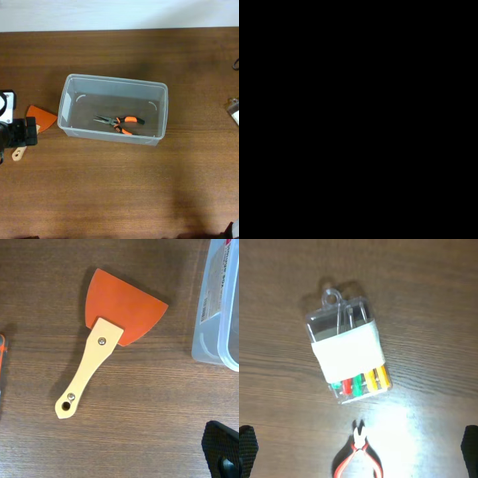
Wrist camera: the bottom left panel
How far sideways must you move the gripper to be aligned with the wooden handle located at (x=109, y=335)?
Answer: 12 mm right
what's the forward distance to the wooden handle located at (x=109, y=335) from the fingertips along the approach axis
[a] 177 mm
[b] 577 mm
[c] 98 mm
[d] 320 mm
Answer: a
